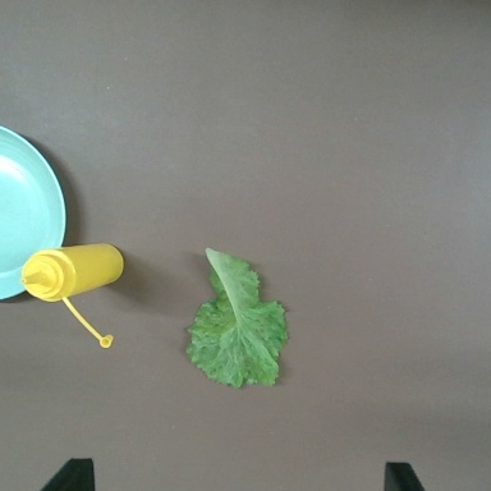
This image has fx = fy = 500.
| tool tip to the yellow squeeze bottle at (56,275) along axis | 27.5 centimeters |
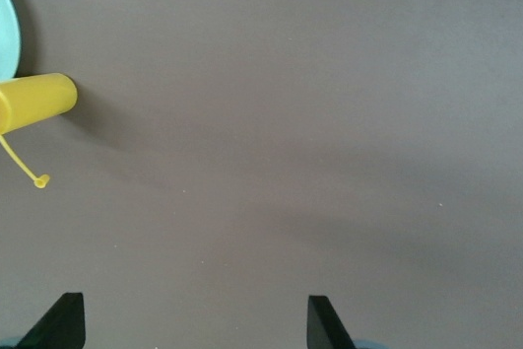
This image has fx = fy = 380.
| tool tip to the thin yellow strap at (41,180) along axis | 19.4 centimeters |
